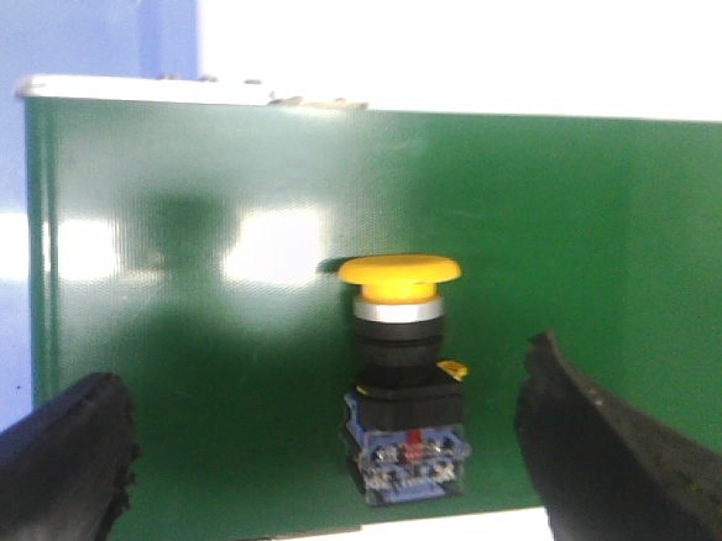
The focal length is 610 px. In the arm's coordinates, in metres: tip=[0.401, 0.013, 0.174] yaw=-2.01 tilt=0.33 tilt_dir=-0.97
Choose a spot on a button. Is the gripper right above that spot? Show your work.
Button: pixel (404, 377)
Going straight down, the gripper lands at: (275, 352)
Error right in the picture ≈ 0.038 m
Error up in the picture ≈ -0.004 m
Picture right, in the arm's axes = (cos(yaw), sin(yaw)) = (cos(-2.01), sin(-2.01)) = (-0.425, -0.905)
Picture up, in the arm's axes = (-sin(yaw), cos(yaw)) = (0.905, -0.425)
Move = error right * picture right + error up * picture up = 0.038 * (-0.425, -0.905) + (-0.004) * (0.905, -0.425) = (-0.020, -0.033) m
New position = tip + move = (0.401, 0.013) + (-0.020, -0.033) = (0.381, -0.020) m
Length of the move = sqrt((-0.020)^2 + (-0.033)^2) = 0.039 m
Lined up (within 0.02 m)? 0.039 >= 0.02, so no
